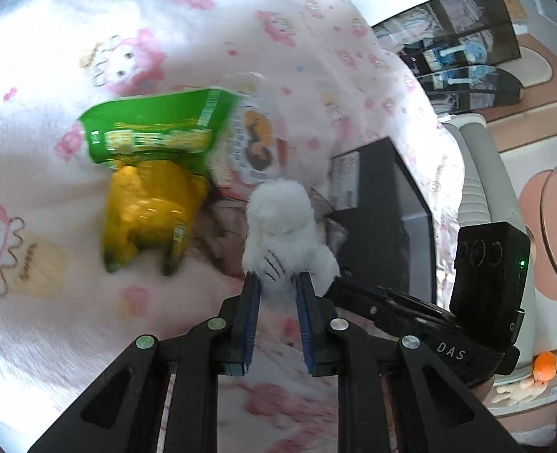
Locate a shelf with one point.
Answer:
[469, 53]

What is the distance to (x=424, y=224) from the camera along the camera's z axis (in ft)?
1.612

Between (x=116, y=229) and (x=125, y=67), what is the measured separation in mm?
142

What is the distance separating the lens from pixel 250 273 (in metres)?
0.120

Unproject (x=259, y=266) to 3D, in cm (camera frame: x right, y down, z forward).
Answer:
(-1.0, 2.1, 11.9)

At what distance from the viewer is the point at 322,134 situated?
13.42 inches

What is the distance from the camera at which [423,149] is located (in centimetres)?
81.3

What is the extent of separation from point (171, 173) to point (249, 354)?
0.120 m

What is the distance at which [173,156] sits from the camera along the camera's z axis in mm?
143

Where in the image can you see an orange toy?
(544,366)

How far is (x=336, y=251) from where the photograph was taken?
0.302 m

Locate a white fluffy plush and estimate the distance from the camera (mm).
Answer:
(281, 226), 115 mm

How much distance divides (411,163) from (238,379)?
2.905 feet

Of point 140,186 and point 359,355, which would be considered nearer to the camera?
point 359,355

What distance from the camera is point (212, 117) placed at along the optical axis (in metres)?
0.130

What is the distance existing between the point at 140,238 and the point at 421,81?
2.381 m

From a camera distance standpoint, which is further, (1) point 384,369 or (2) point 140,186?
(2) point 140,186

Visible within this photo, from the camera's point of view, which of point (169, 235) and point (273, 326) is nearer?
point (169, 235)

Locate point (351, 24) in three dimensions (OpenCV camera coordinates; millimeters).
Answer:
(254, -692, 559)

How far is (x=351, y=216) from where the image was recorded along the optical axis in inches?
12.12

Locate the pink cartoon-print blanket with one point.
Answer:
(65, 45)
